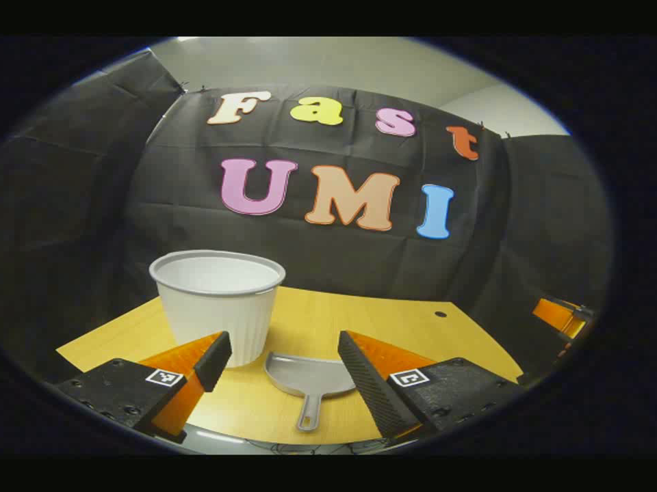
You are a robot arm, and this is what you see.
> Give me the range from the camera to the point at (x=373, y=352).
0.096 metres
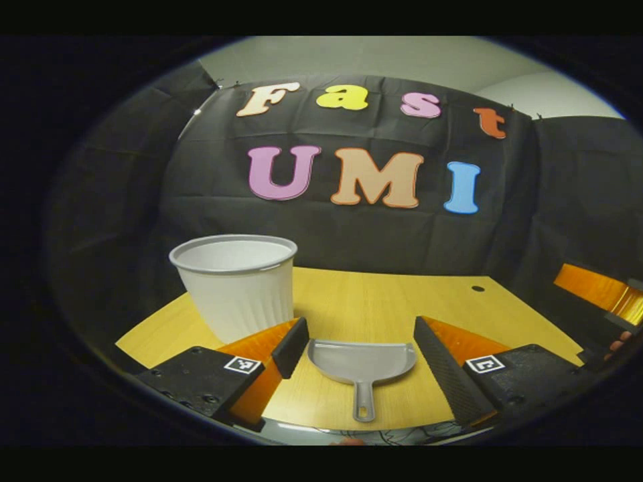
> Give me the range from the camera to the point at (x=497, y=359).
0.048 metres
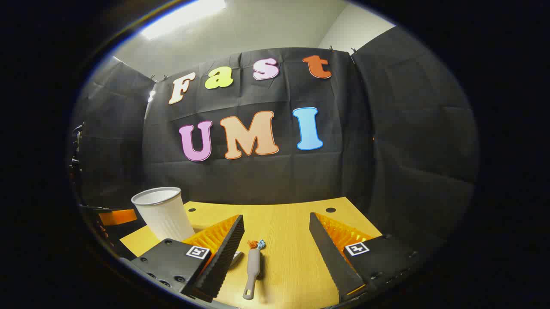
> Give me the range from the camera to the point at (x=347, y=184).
0.667 metres
